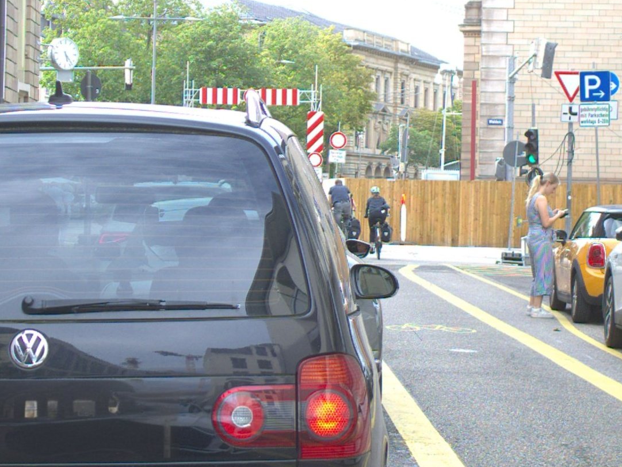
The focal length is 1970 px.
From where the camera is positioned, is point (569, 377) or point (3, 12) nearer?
point (569, 377)

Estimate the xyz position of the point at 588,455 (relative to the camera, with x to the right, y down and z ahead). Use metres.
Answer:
(1.64, 1.30, 11.72)

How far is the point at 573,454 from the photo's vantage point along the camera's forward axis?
1166 cm

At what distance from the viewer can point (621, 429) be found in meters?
13.0

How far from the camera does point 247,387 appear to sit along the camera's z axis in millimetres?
4766

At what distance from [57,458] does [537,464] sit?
6730 millimetres

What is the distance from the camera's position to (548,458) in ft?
37.5

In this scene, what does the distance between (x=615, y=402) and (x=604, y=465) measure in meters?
3.60

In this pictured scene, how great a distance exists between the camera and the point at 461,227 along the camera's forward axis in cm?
5963

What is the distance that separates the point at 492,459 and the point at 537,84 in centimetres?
5376

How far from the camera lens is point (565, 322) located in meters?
23.8

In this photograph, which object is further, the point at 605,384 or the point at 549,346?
the point at 549,346

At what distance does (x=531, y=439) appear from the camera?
12.3m

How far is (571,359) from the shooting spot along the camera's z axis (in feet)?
60.6

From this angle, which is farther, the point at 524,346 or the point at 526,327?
the point at 526,327

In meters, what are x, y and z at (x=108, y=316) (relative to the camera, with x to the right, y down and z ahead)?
(-0.80, 0.32, 7.74)

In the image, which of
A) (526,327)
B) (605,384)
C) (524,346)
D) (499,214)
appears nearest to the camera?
(605,384)

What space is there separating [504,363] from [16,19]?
31.0m

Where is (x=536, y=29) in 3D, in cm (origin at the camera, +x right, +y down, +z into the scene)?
(735, -661, 6437)

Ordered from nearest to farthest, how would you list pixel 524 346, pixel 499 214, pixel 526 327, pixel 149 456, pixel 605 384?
1. pixel 149 456
2. pixel 605 384
3. pixel 524 346
4. pixel 526 327
5. pixel 499 214

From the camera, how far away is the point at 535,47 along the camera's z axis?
211 ft

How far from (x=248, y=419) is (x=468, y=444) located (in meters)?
7.19

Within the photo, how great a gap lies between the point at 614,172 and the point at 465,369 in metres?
48.3
